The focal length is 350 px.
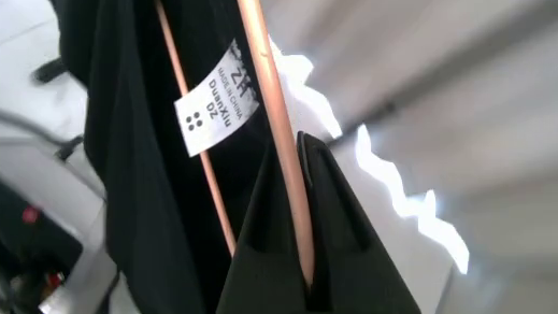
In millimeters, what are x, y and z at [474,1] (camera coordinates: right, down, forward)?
(428, -340, 772)

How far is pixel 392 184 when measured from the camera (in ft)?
4.34

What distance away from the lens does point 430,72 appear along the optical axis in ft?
3.06

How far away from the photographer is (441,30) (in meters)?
0.85

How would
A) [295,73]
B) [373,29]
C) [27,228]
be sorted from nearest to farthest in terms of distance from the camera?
[27,228] → [373,29] → [295,73]

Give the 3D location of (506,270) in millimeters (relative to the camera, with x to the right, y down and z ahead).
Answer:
(834, 416, 1306)

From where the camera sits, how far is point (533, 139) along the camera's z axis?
89.3cm

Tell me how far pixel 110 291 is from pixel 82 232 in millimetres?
148

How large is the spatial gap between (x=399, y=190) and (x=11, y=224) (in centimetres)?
119.0

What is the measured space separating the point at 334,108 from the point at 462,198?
51.1cm

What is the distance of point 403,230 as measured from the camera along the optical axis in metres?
1.43

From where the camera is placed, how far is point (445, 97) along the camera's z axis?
951mm

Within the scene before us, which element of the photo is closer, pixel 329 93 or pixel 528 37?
pixel 528 37

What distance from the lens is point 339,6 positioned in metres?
0.97

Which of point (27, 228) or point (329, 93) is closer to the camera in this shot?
point (27, 228)

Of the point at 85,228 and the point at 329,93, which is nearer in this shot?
the point at 85,228

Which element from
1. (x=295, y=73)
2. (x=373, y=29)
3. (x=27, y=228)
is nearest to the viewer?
(x=27, y=228)

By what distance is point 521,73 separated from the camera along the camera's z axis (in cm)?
80.8

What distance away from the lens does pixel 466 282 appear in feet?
4.58

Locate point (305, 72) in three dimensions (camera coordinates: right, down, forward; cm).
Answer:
(9.0, -28.6, 119.0)

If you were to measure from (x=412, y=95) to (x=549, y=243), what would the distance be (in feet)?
2.08

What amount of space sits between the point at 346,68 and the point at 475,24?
37.0cm

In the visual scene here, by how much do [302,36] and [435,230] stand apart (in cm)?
90.0
